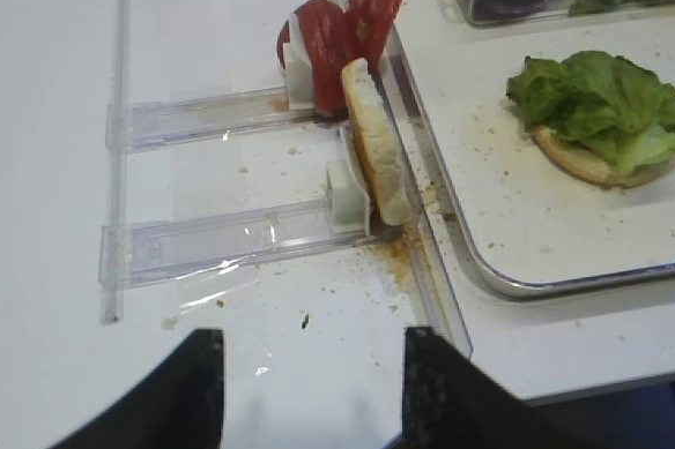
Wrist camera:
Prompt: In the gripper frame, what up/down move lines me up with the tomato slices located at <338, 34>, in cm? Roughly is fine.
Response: up: 6 cm

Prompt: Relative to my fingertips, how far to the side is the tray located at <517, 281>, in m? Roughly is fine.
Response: right: 0.12 m

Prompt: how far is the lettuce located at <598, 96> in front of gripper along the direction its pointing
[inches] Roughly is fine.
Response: roughly 10 in

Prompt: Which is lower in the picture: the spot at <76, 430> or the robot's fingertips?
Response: the spot at <76, 430>

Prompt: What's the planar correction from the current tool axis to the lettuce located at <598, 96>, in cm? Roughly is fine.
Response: right: 18 cm / up: 2 cm

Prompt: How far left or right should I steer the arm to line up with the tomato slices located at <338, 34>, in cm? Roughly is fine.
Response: right: 2 cm

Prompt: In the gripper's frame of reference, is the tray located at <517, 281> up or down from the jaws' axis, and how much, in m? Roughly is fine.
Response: down: 0.07 m

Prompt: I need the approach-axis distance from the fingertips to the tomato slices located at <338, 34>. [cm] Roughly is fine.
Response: roughly 31 cm

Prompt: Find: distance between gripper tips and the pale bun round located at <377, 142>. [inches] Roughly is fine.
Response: roughly 9 in

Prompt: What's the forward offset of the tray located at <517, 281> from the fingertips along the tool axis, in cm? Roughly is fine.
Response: roughly 19 cm

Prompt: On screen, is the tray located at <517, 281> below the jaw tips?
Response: no

